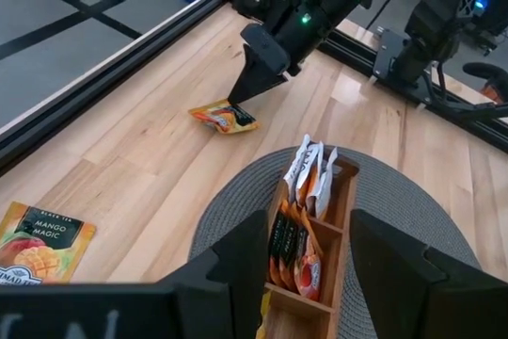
How far the fingers are from the yellow tea sachet at (x=222, y=116)? Give it in centimeters.
Answer: ~30.1 cm
Work out how much the end effector should move sideways and vertically to point at the orange-red ahmad tea sachet at (x=40, y=239). Give it in centimeters.
Answer: left: 21.1 cm, down: 8.2 cm
How far is it, along the gripper's heading, from the fingertips to the orange-red ahmad tea sachet at (x=40, y=239)? Give it in centimeters.
Answer: ~11.8 cm
